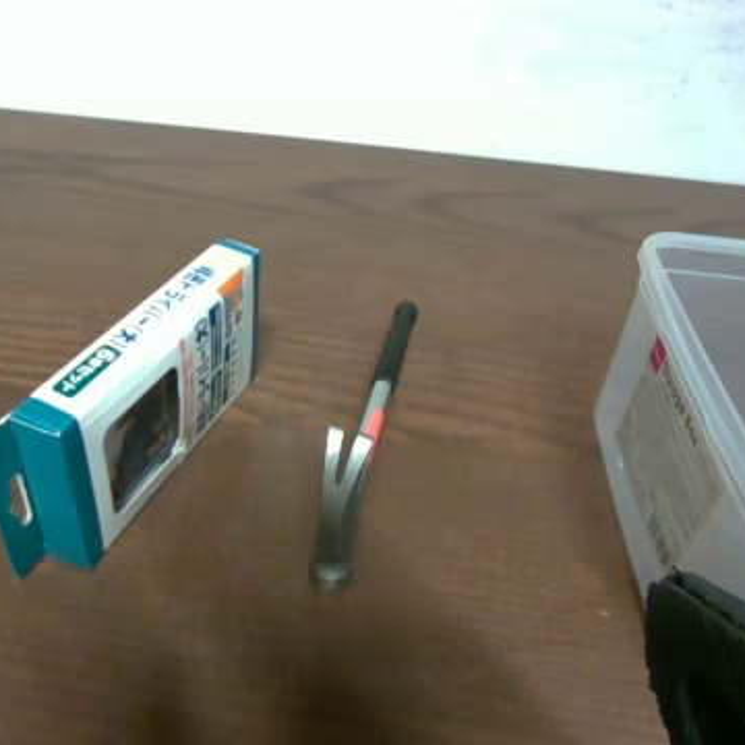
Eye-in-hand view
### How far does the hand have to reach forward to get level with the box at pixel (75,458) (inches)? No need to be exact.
5 inches or so.

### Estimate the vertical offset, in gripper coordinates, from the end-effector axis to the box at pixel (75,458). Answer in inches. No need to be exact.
It's 2 inches down.

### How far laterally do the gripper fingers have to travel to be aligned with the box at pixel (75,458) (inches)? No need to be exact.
3 inches to the left.

